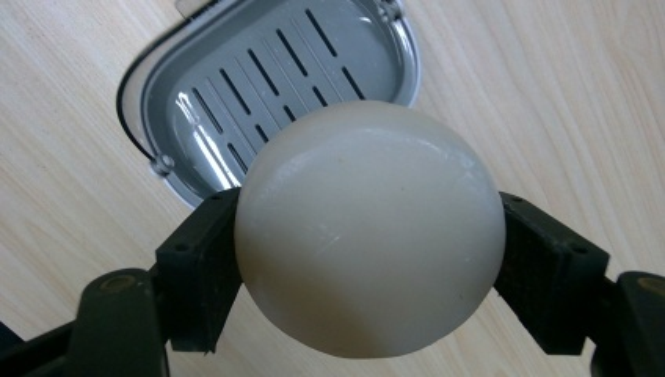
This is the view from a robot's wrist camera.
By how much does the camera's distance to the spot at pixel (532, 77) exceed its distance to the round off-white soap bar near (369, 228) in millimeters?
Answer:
129 millimeters
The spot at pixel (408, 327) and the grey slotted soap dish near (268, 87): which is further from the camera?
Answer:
The grey slotted soap dish near (268, 87)
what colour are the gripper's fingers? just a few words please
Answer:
black
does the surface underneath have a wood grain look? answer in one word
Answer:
yes
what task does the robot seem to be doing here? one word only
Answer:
placing
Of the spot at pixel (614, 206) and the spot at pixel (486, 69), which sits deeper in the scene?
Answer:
The spot at pixel (614, 206)
